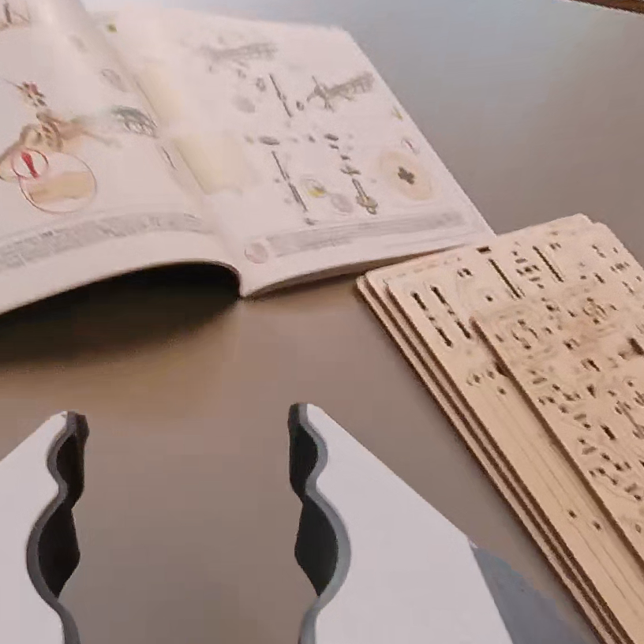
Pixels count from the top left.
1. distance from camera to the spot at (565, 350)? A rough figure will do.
~11 in
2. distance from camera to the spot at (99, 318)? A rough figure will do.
~8 in
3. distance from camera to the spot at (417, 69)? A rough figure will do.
~16 in
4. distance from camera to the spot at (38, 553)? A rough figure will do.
~3 in
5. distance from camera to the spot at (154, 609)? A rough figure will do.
~6 in
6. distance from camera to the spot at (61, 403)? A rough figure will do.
~7 in
